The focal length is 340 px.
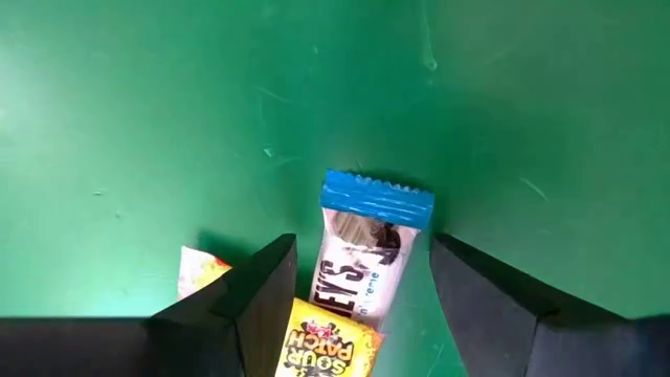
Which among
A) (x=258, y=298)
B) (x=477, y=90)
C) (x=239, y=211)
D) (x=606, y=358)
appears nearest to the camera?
(x=606, y=358)

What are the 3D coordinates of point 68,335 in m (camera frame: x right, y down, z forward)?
(-0.028, 0.015, 0.035)

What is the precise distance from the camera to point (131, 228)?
0.129 metres

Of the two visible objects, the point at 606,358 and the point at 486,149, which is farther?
the point at 486,149

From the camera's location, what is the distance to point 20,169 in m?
0.123

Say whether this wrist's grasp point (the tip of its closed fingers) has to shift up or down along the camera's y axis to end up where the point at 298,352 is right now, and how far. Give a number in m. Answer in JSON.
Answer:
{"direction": "down", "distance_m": 0.036}

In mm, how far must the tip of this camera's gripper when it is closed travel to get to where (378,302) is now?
18

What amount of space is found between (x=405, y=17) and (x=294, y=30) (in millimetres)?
30

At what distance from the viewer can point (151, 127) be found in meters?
0.111

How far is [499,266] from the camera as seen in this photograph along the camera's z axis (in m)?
0.080

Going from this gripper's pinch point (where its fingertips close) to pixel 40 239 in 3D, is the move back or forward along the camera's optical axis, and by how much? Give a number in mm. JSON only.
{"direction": "forward", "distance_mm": 27}

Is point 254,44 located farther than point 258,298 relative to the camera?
Yes

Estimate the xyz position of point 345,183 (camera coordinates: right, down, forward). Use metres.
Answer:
(0.003, -0.003, 0.103)

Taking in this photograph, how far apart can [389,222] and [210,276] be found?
0.069 meters

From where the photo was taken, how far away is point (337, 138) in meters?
0.106

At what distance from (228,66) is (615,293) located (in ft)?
0.494

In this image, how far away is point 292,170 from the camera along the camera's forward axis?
112 millimetres

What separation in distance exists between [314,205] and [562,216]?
81 mm

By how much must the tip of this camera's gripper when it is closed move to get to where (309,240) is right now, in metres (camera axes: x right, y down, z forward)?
(-0.020, -0.002, 0.013)

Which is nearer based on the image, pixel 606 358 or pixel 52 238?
pixel 606 358

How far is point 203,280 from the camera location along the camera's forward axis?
12.5 centimetres

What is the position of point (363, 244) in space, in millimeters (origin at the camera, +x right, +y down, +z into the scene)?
(8, 16, 105)

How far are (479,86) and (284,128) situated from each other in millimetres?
59

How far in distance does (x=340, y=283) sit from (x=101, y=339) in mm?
81

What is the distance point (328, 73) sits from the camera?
0.098 meters

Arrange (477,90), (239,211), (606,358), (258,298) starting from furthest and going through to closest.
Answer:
(239,211) > (477,90) > (258,298) > (606,358)

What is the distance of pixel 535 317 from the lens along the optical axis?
5.9 cm
